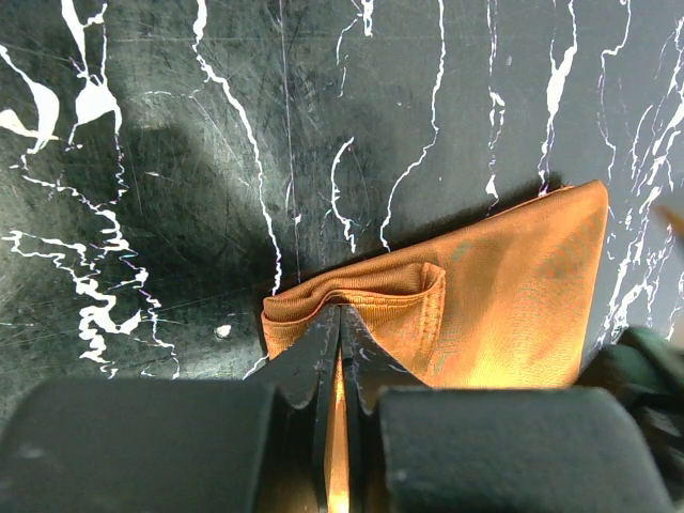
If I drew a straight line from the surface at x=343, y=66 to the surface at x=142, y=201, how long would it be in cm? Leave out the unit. 7.0
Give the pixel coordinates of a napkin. x=513, y=300
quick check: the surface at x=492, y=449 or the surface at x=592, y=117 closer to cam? surface at x=492, y=449
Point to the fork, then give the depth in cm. no fork visible
